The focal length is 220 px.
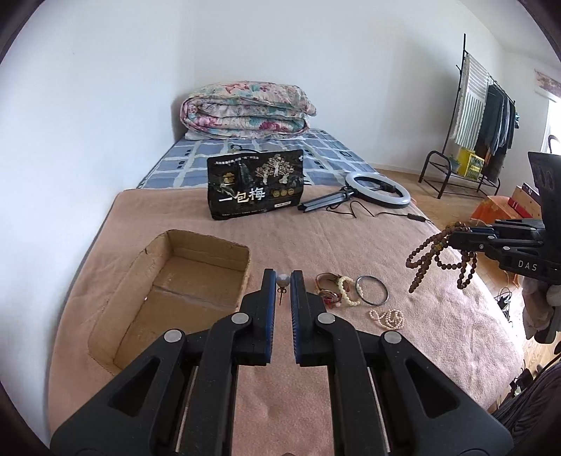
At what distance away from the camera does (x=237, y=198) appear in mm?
484

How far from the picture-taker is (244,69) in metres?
1.256

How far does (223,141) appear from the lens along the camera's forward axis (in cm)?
106.5

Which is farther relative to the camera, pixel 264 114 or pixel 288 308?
pixel 264 114

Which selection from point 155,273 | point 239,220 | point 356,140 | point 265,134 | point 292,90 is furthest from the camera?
point 356,140

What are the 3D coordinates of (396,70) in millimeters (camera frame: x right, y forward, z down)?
(1007, 1343, -1310)

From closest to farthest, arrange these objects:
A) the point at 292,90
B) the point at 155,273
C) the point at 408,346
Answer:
the point at 408,346 < the point at 155,273 < the point at 292,90

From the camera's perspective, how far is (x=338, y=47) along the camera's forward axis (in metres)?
1.221

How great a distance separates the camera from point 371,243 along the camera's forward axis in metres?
0.478

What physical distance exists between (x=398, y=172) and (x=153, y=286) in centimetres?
225.5

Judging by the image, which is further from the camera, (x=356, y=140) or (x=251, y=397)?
(x=356, y=140)

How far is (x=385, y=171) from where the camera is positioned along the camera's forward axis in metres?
1.905

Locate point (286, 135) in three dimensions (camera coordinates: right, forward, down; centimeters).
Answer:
(3.2, 116.7, -48.7)

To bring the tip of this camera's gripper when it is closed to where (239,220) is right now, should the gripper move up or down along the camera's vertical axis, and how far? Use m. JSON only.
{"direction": "up", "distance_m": 0.036}

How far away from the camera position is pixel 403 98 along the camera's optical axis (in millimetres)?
1504

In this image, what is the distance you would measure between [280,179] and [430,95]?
2.090 meters

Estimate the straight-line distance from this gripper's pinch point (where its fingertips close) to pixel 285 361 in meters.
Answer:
0.198

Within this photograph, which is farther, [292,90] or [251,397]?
[292,90]

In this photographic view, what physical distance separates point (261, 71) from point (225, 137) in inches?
26.81

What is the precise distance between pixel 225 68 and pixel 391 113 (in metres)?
1.446

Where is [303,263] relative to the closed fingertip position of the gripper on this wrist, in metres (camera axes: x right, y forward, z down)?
(0.043, 0.279, 0.046)

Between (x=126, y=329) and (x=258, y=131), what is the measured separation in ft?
3.667

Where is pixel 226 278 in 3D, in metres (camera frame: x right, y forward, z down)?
(-0.092, 0.352, 0.097)

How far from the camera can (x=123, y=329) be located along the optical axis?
0.226 metres

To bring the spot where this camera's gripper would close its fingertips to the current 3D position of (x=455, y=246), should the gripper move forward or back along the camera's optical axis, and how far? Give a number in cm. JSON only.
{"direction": "forward", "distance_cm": 3.7}

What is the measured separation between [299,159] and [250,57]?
4.112ft

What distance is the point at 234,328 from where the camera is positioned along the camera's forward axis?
7.1 centimetres
